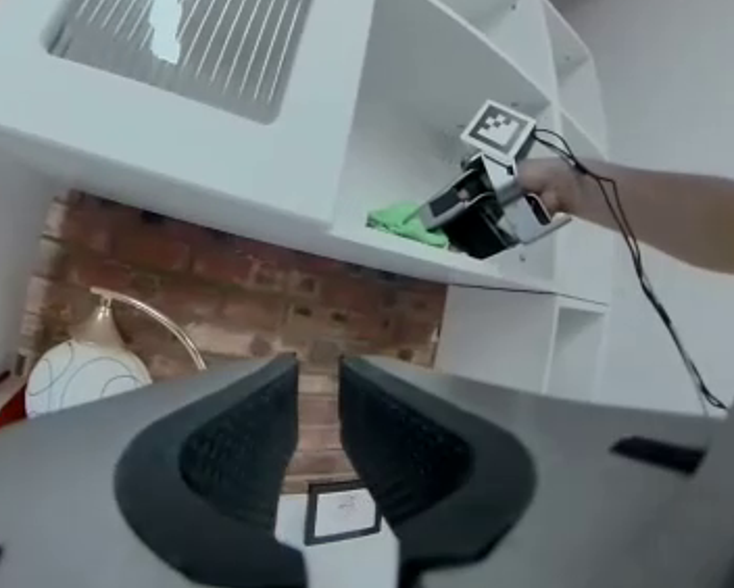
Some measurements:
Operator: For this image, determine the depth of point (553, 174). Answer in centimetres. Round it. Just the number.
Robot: 32
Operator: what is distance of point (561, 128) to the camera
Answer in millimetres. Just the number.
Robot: 523
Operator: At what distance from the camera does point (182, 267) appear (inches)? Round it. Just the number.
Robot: 18
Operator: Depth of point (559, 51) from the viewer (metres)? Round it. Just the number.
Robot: 0.62
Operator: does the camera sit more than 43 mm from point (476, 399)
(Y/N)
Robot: Y.
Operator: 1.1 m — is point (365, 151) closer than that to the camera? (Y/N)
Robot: Y.
